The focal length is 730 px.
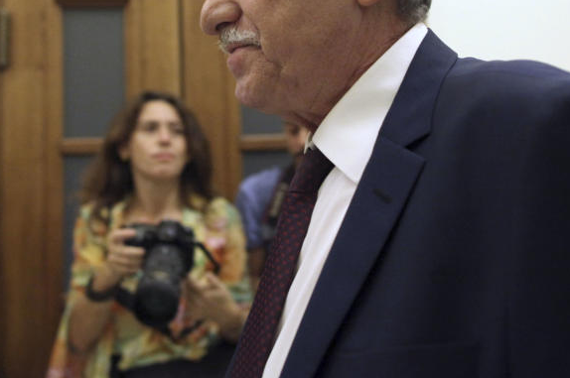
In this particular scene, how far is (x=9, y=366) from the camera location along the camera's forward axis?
1974 mm

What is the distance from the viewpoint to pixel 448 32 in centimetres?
188

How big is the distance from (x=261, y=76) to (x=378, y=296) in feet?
1.04

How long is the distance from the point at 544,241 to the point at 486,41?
1.45 m

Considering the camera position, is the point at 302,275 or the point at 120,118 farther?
the point at 120,118

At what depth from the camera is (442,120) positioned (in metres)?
0.70

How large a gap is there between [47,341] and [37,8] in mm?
952

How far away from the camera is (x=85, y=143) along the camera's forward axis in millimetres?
2059

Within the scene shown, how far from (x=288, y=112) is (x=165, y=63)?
128 cm

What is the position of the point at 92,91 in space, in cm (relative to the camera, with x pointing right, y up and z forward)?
(-56, 29, 209)

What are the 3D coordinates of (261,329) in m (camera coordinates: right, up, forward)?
(-0.03, -0.15, 0.80)

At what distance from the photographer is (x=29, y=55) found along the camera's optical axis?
80.0 inches

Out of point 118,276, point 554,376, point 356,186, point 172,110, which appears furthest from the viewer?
point 172,110

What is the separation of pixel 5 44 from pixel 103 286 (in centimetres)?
86

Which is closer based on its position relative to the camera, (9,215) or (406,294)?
(406,294)

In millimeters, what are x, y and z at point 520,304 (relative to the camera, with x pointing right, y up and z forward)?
(179, -87, 589)

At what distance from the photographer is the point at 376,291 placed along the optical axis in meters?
0.67

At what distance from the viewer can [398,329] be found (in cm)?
64

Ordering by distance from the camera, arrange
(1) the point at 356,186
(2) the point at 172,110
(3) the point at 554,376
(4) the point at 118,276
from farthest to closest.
(2) the point at 172,110 > (4) the point at 118,276 > (1) the point at 356,186 > (3) the point at 554,376

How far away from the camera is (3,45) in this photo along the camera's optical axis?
6.55 ft

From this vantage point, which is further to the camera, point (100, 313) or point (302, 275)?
point (100, 313)

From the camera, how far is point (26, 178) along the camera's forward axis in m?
2.02

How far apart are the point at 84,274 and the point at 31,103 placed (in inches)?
25.2
